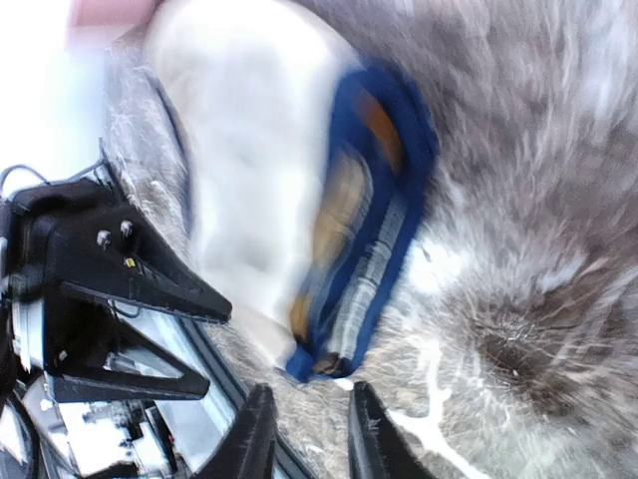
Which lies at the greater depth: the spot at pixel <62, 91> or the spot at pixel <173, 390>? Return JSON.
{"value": "spot at pixel <62, 91>"}
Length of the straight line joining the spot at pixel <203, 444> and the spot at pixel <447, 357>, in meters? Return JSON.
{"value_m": 0.430}
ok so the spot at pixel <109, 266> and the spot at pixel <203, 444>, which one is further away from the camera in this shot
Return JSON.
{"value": "spot at pixel <203, 444>"}
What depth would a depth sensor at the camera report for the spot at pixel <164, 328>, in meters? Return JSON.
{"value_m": 0.381}
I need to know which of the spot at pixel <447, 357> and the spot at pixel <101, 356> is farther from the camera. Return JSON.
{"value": "spot at pixel <101, 356>"}
